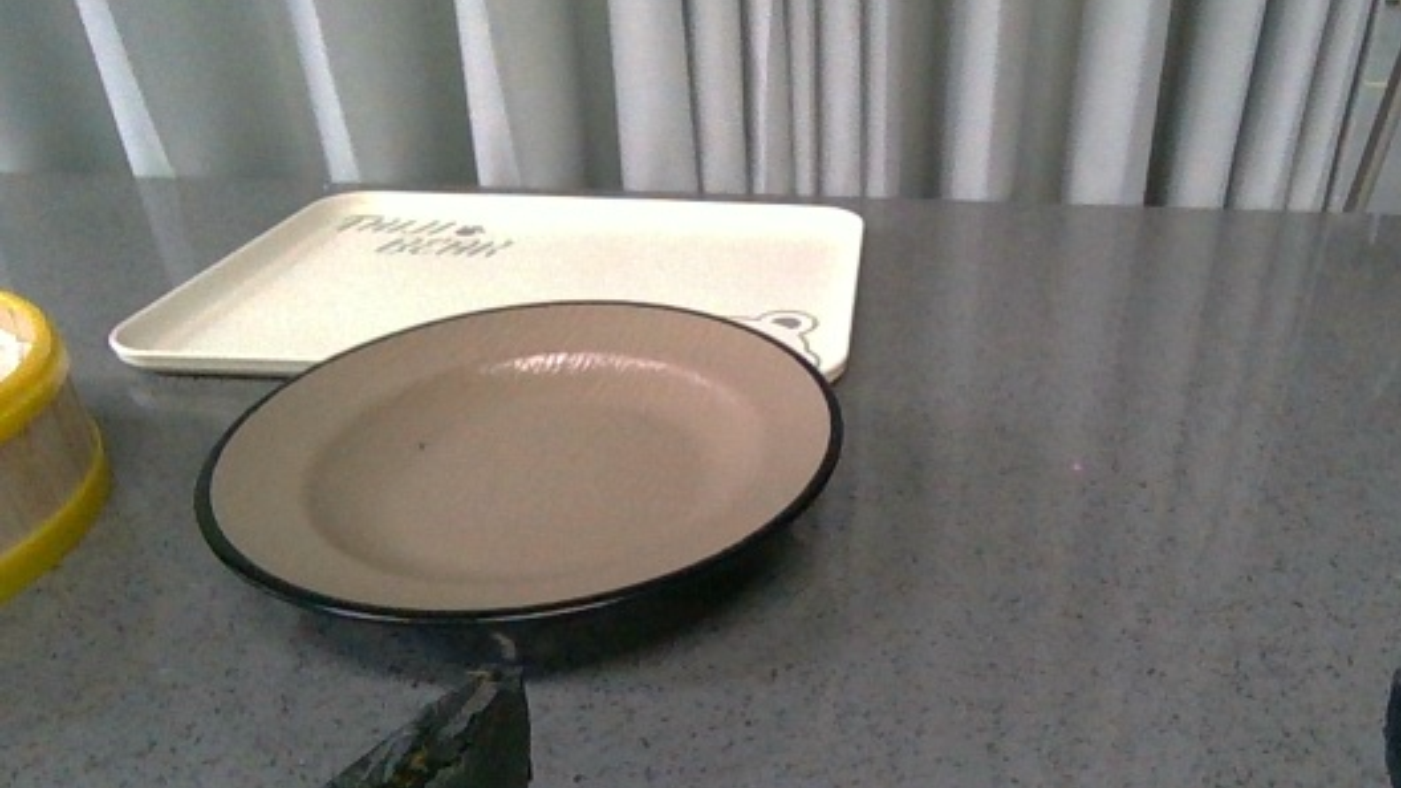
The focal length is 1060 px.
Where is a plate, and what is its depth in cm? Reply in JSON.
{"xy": [545, 460], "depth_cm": 42.2}
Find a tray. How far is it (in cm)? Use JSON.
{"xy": [356, 269], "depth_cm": 65.8}
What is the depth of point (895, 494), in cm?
44.6
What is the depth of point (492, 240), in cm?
70.3
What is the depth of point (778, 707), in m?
0.34
